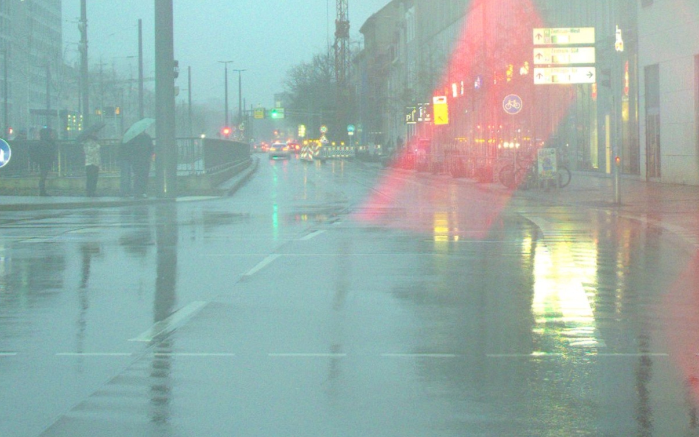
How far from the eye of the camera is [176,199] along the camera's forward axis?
42836 mm

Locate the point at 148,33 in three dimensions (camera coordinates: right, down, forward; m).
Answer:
(-4.03, -3.68, 39.88)

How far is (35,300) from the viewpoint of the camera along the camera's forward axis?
39.6 meters

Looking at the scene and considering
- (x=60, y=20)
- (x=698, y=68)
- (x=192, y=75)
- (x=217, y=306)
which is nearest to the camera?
(x=217, y=306)

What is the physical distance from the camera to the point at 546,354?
56716 millimetres

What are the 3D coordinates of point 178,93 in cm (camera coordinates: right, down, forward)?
(-392, -285, 4569)

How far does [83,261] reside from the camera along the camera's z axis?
39.8 metres

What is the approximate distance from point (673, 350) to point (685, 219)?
12.2 feet

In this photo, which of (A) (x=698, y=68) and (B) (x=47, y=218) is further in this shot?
(A) (x=698, y=68)

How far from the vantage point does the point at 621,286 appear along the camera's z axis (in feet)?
186

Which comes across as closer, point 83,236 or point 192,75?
point 83,236

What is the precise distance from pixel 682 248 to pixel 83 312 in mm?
22234

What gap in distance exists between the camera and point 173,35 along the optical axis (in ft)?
150

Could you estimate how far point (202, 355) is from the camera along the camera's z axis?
1303 centimetres

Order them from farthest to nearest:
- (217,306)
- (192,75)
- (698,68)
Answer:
(698,68) > (192,75) > (217,306)

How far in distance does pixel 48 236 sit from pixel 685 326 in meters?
23.0

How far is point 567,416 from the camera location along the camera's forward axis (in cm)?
5665

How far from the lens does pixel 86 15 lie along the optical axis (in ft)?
130

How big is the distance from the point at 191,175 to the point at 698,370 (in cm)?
1770

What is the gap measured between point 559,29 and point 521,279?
716 cm

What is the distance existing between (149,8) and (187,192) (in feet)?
23.0

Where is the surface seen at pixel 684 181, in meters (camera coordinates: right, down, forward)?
(9.82, -1.09, 58.06)

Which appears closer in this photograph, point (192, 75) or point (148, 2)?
point (148, 2)
